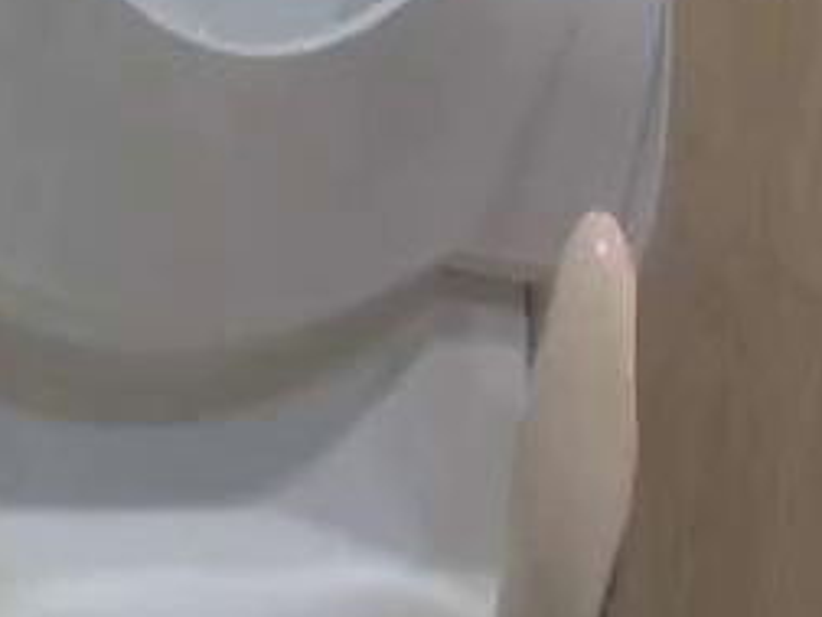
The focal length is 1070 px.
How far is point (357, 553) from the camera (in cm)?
36.6
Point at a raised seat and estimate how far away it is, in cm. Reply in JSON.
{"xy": [96, 210], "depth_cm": 28.4}
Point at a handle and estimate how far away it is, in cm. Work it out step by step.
Position in the image: (572, 471)
Opposite edges: (508, 516), (625, 532)
Size in pixels = √((625 − 508)² + (532 − 516)²) = 118 px
Physical size ≈ 2.1 cm
Depth = focal length × physical size ÷ size in pixels = 1070 × 2.1 ÷ 118 = 19.0 cm
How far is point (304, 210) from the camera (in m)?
0.326
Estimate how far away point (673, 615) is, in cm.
78.7
